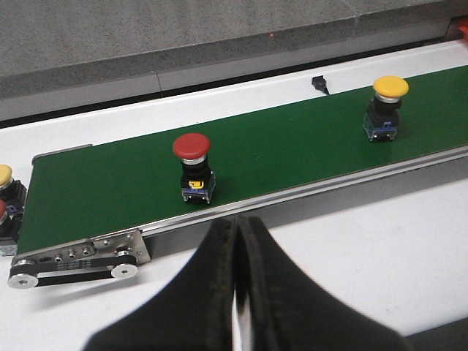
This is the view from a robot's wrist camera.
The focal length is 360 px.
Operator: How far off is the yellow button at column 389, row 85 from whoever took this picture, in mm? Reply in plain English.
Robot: From where the picture was taken, the yellow button at column 389, row 85 is about 409 millimeters away.
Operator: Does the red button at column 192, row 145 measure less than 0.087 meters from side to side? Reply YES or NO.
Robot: YES
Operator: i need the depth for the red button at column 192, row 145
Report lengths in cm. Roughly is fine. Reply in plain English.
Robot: The red button at column 192, row 145 lies at roughly 36 centimeters from the camera.
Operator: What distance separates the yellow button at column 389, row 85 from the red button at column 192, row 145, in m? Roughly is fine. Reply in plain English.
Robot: Straight-line distance, the yellow button at column 389, row 85 to the red button at column 192, row 145: 0.23 meters.
